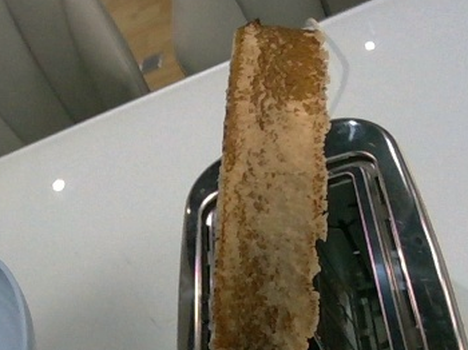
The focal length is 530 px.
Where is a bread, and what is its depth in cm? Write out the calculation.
Pixel: (270, 202)
Opposite edges: (217, 219), (325, 225)
Size in the image = sqrt((325 - 217)^2 + (225 - 219)^2) = 108 px
Real size ≈ 1.8 cm
Depth = focal length * real size / size in the image = 530 * 1.8 / 108 = 8.8 cm
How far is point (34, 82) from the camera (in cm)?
105.9
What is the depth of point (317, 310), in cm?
8.5
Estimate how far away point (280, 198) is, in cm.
8.8
